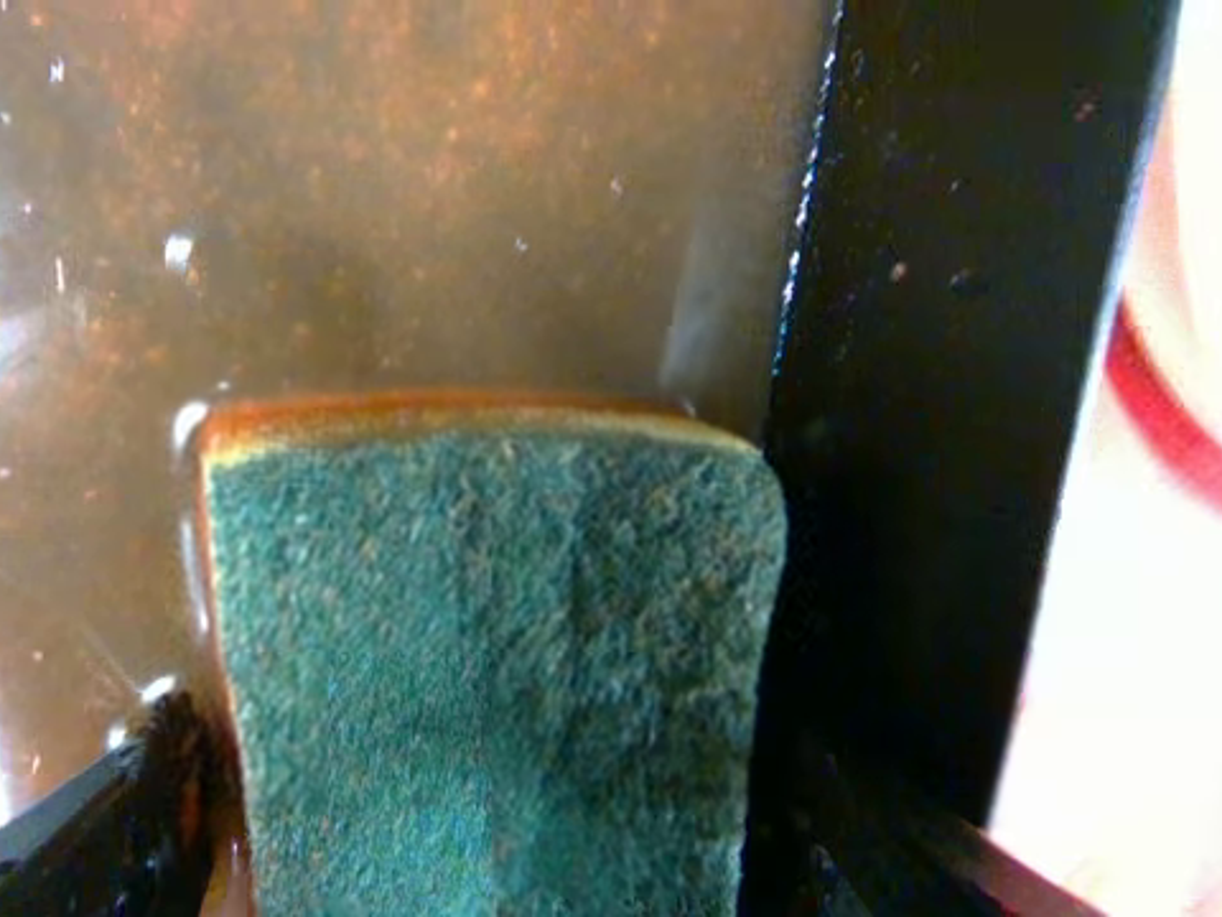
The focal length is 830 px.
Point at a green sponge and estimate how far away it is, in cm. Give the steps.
Position in the image: (500, 559)
Opposite edges: (222, 655), (759, 655)
Size in pixels = 759 - 222 = 537 px
Physical size: about 5.4 cm
Depth = focal length * physical size / size in pixels = 830 * 5.4 / 537 = 8.3 cm
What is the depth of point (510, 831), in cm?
8.6
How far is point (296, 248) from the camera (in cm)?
9.0
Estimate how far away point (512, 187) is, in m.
0.096
